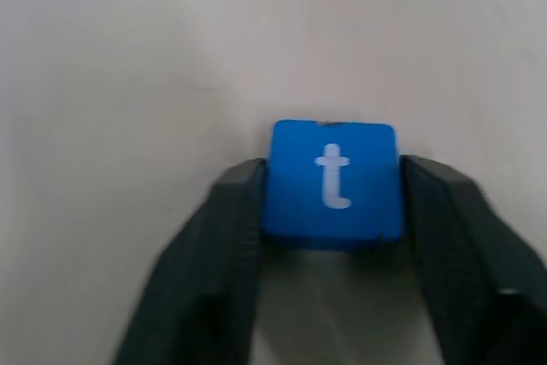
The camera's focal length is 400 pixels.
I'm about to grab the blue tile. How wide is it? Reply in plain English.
It measures about 1.3 inches.
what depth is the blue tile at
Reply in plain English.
3.8 inches.
